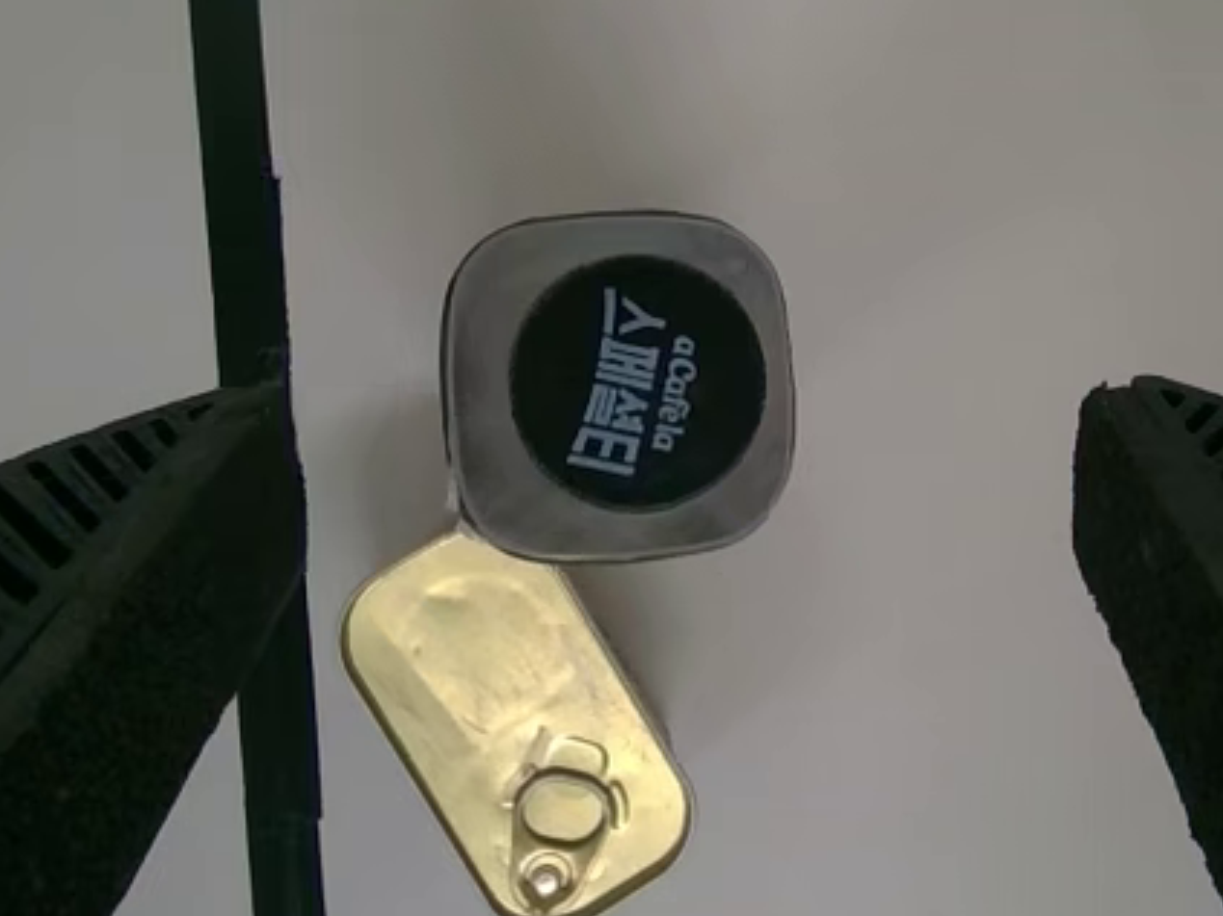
How long does the gold-topped tin at (513, 729) measure from end to end?
A. 67 mm
B. 142 mm
C. 98 mm
D. 208 mm
C

Looking at the picture, what's the actual width of the gold-topped tin at (513, 729)?
A. 26 mm
B. 13 mm
C. 54 mm
D. 112 mm
C

I want to know how far the capped bottle at (617, 388) is from the camera.
A. 168 mm
B. 496 mm
C. 288 mm
A

